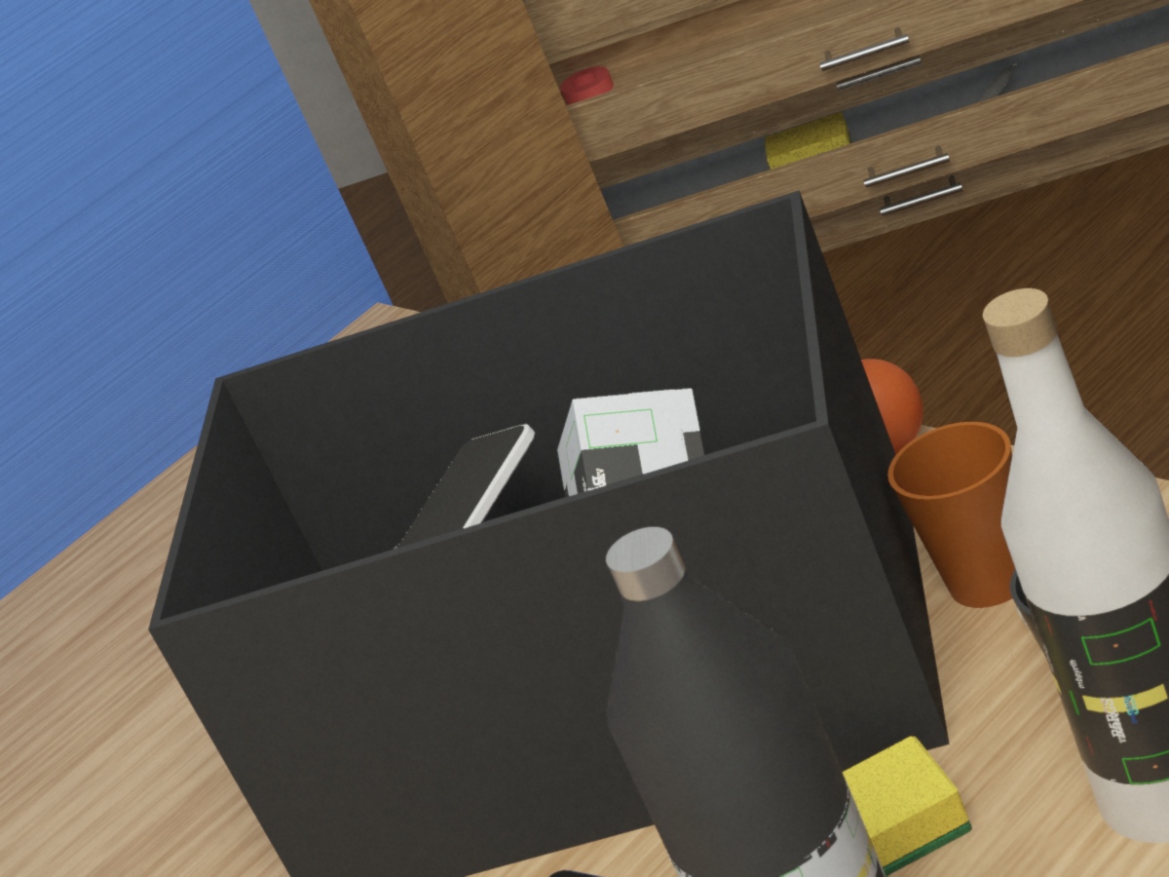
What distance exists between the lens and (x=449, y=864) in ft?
4.726

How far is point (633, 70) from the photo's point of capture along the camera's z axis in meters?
3.228

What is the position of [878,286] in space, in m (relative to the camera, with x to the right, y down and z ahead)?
(0.365, -0.188, 3.154)

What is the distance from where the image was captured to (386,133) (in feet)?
9.298

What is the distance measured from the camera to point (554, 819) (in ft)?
4.663

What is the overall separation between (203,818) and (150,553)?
13.65 inches

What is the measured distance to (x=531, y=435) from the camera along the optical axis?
4.910 feet

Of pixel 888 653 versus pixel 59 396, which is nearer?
pixel 888 653

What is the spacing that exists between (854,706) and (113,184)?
809 mm

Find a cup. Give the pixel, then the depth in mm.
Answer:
[962, 514], 1428 mm

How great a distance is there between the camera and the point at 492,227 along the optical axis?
9.511ft

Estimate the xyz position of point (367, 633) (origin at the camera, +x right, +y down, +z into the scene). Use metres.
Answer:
(-0.116, 0.104, 1.354)

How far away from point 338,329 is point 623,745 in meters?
1.019

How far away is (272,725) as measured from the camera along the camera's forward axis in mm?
1388

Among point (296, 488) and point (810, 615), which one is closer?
point (810, 615)

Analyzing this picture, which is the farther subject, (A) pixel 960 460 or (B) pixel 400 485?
(B) pixel 400 485

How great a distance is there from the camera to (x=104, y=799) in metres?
1.641

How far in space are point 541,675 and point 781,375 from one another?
0.293 m
